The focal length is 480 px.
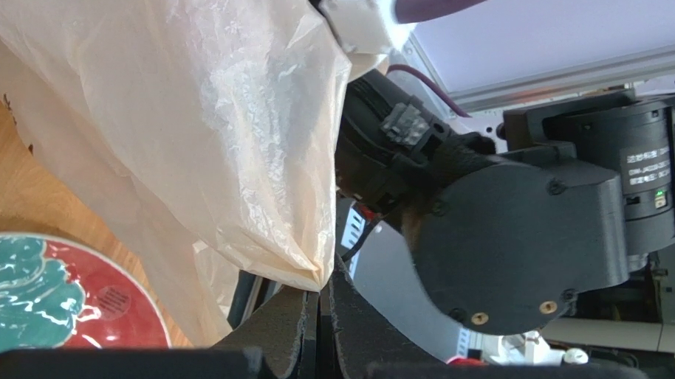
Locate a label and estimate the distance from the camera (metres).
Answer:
(647, 152), 0.189 metres

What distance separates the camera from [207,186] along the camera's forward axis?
0.122 metres

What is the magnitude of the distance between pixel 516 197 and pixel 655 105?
0.088 m

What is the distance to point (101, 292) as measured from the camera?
31.2 cm

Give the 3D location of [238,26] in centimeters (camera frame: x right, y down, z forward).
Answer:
(-2.5, -4.1, 12.2)

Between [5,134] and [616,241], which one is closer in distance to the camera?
[616,241]

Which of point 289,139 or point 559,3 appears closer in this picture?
point 289,139

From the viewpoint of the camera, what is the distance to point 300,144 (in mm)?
123

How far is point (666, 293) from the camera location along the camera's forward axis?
424.2 cm

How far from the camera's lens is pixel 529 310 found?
0.153 metres

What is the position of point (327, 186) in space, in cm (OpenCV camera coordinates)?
(-0.3, -0.1, 12.2)

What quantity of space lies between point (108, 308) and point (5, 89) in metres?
0.151

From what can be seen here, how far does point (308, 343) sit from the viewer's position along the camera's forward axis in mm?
85

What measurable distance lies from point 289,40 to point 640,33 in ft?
2.362

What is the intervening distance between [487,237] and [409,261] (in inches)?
22.02

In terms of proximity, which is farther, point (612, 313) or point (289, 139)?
point (612, 313)

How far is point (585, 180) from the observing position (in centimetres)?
15.3

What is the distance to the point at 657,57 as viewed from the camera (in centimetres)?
69.9
